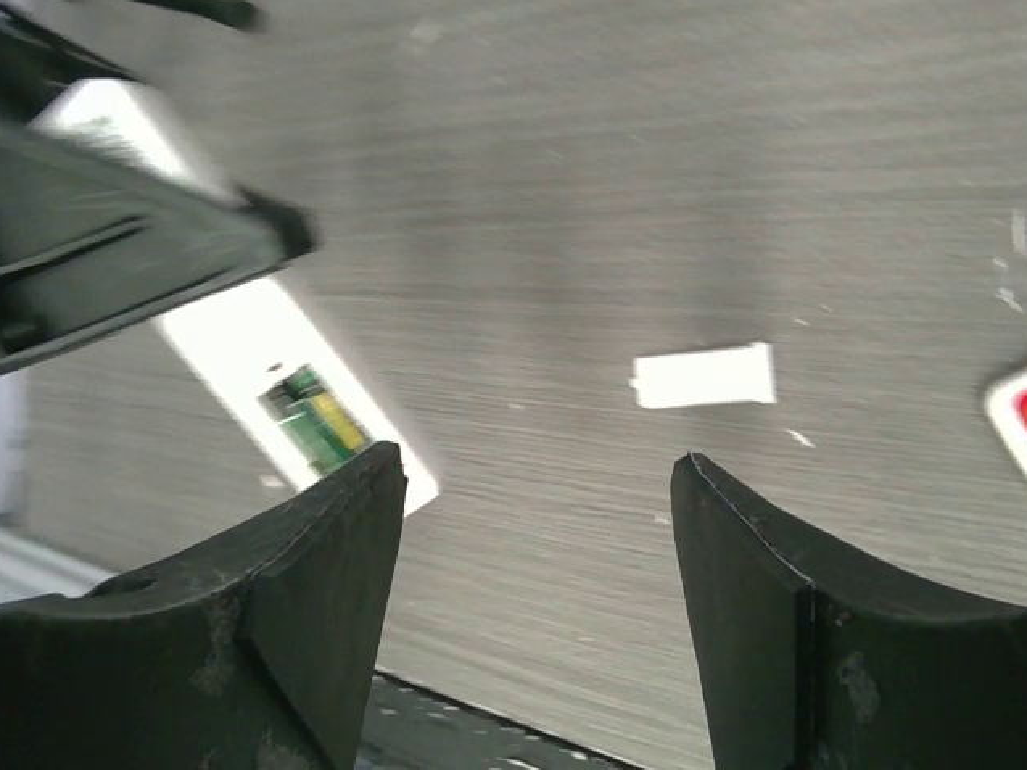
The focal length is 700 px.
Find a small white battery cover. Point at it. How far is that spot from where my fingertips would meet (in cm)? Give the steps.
Where the fingertips would meet: at (535, 464), depth: about 14.9 cm
Small white battery cover: at (705, 377), depth: about 32.0 cm
Ahead = object depth - fingertip depth = 32.0 - 14.9 = 17.1 cm
Right of the fingertips: about 7.5 cm
Down from the fingertips: about -2.0 cm
Total distance = sqrt(ahead^2 + right^2 + down^2) = sqrt(17.1^2 + 7.5^2 + (-2.0)^2) = 18.8 cm
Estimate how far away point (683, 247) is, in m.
0.324
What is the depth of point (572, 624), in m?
0.359
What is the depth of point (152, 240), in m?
0.186
